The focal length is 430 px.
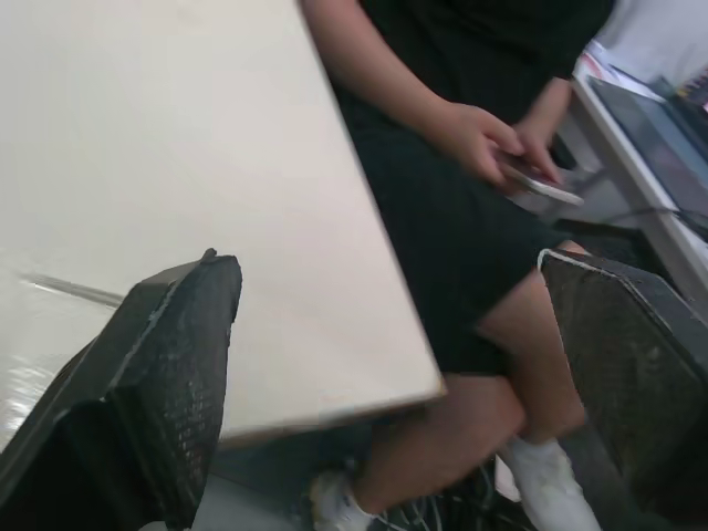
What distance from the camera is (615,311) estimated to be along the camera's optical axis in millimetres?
73

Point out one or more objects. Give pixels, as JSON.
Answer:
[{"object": "person", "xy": [443, 243]}]

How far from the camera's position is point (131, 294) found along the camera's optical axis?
7.1cm

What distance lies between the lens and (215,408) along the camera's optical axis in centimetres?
8.2

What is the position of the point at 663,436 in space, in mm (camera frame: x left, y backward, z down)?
(-45, -63, 25)

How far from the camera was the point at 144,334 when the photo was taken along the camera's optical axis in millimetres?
62

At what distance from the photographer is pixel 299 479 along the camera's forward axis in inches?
33.48

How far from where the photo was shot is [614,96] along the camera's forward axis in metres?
1.001

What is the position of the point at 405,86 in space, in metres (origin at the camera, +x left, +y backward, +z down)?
(-0.063, -0.526, -0.218)

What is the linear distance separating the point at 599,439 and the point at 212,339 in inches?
2.88

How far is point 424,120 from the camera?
522 millimetres

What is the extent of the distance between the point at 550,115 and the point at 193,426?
0.846 meters

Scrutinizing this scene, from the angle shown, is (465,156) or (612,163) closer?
(465,156)

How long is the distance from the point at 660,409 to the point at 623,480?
1.4 centimetres

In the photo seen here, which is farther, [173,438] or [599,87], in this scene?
[599,87]

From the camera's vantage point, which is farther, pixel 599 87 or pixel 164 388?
pixel 599 87

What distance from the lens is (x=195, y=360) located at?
0.244ft

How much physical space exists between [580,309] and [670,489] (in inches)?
1.31
